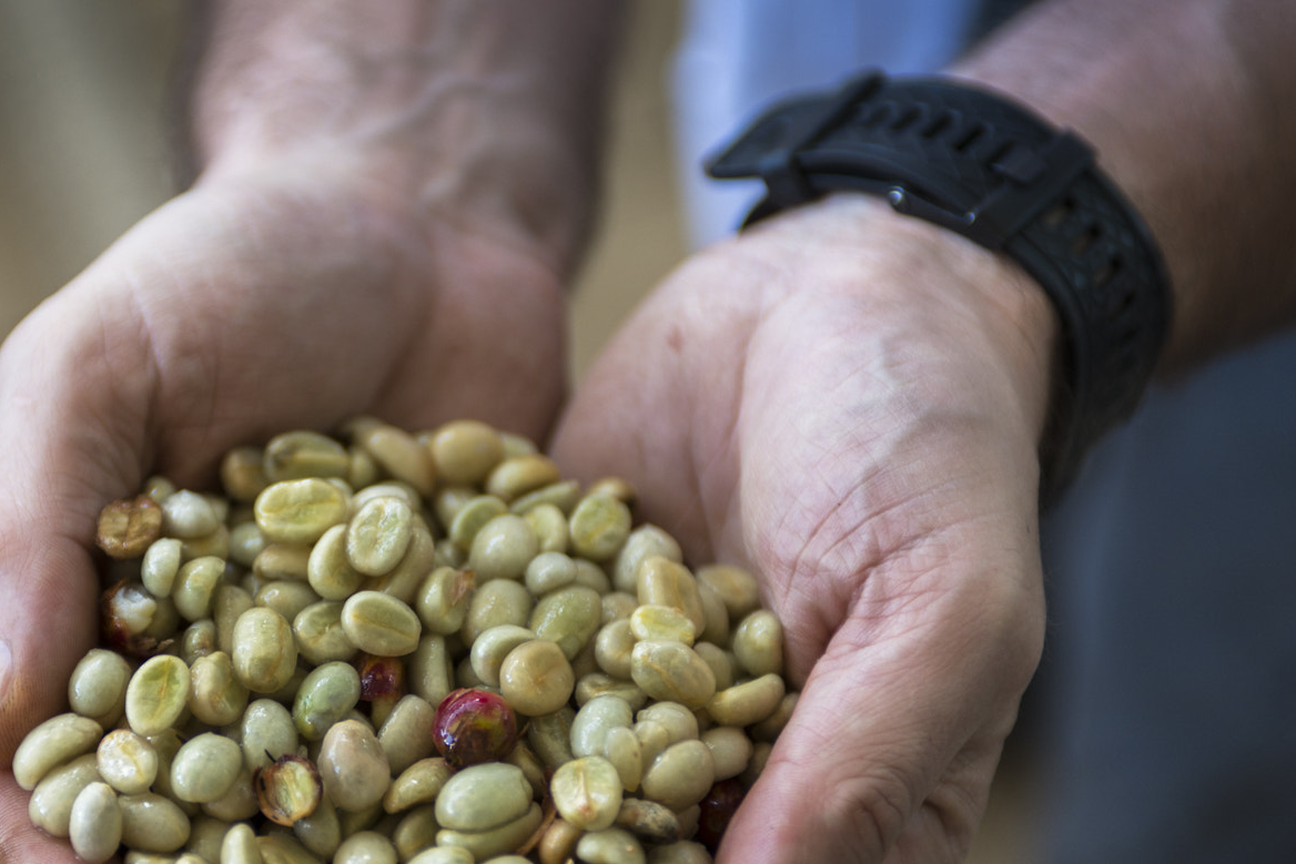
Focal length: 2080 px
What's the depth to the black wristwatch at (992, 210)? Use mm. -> Around 267 millimeters.
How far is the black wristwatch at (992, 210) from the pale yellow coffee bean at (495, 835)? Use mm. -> Around 105 millimeters, point to point.
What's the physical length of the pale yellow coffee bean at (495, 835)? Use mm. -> It's 12 millimeters long.
